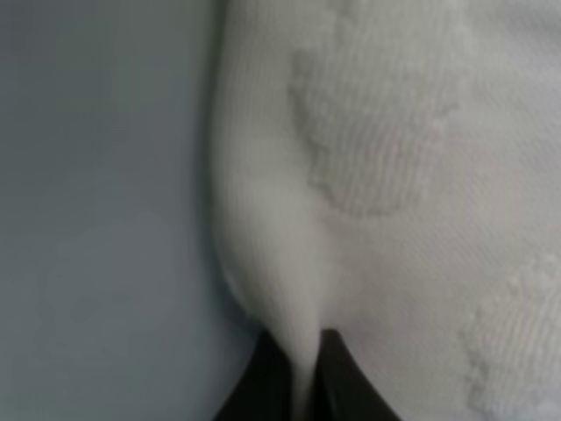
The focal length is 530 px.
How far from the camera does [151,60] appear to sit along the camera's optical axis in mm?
102

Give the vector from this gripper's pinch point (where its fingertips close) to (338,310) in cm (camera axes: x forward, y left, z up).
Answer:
(-0.8, -0.8, 1.0)

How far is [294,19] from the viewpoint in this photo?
0.099 meters

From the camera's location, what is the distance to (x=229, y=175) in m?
0.106

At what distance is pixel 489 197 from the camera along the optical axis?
0.108m

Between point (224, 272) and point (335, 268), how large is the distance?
2.4cm

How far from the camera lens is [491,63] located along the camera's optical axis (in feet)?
0.333

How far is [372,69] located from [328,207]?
2.8 centimetres

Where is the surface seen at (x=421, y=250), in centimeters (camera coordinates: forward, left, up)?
(10.9, -2.9, -0.7)

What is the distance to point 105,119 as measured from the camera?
4.12 inches

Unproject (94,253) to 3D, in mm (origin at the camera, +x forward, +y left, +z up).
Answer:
(113, 39, -8)

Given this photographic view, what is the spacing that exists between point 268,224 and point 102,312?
0.043m

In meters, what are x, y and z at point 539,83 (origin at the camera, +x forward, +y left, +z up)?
(0.103, -0.050, 0.025)

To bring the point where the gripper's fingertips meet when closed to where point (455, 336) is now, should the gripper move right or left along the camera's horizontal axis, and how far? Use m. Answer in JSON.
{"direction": "right", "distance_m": 0.032}

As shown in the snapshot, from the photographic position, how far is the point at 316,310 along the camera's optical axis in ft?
0.356

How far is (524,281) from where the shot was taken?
4.36 inches

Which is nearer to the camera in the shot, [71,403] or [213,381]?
[71,403]

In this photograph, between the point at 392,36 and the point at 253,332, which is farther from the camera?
the point at 253,332

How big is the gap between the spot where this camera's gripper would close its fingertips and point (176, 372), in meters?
0.029

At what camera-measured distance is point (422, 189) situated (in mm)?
106

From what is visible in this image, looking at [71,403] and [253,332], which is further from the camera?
[253,332]

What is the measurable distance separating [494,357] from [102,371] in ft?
0.266

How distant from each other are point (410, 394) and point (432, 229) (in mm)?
37

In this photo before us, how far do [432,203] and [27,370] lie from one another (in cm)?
9.6
